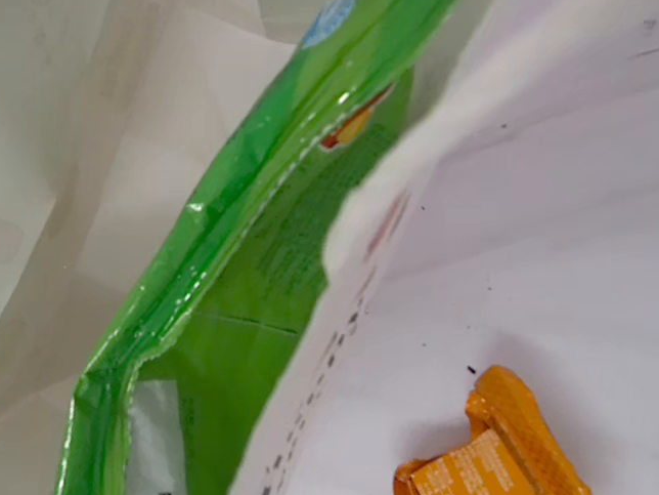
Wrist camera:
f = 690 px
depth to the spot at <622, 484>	0.31m
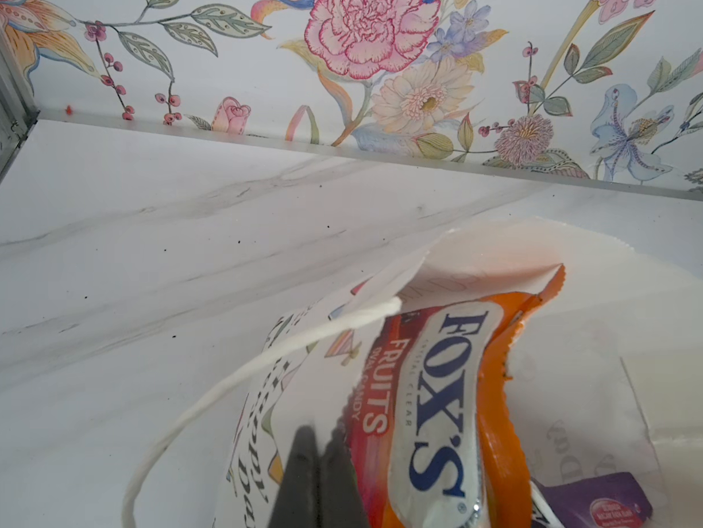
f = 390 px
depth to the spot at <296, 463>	0.08m
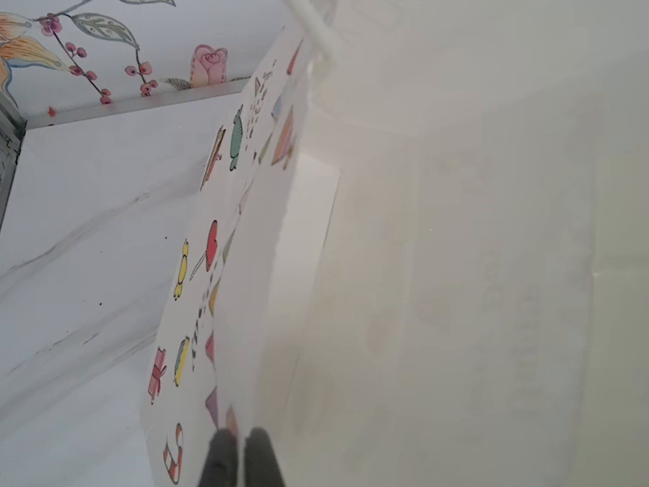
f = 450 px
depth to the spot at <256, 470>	0.08m
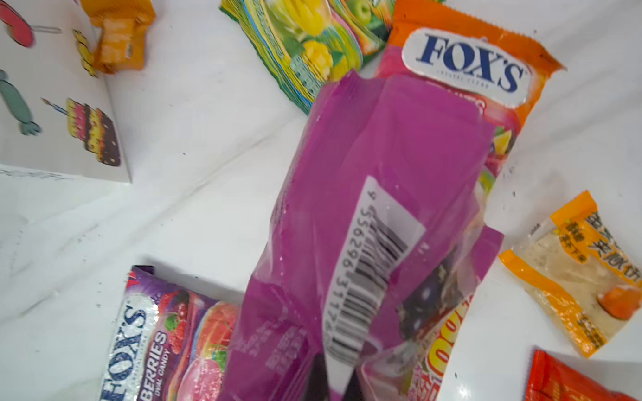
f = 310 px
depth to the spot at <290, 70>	0.26m
